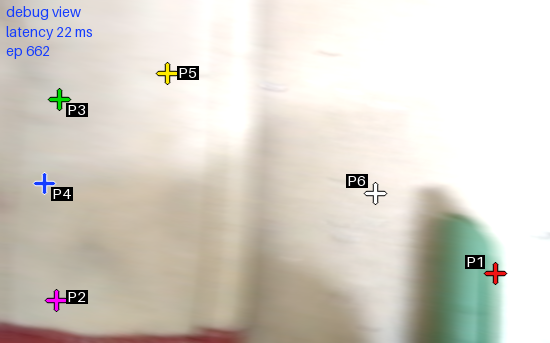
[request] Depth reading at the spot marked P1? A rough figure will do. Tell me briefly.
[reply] 0.10 m or so.
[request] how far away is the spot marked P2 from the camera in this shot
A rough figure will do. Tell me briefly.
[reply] 0.09 m from the camera.
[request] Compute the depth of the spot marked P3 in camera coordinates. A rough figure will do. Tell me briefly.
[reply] Maybe 0.10 m.
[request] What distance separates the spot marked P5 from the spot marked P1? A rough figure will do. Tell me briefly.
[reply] Around 0.09 m.
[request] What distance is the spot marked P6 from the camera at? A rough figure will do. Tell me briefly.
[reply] Depth: 0.11 m.
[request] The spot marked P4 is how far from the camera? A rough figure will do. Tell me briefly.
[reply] Looks like 0.10 m.
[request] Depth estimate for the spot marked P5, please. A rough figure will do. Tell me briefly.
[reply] Somewhere near 0.10 m.
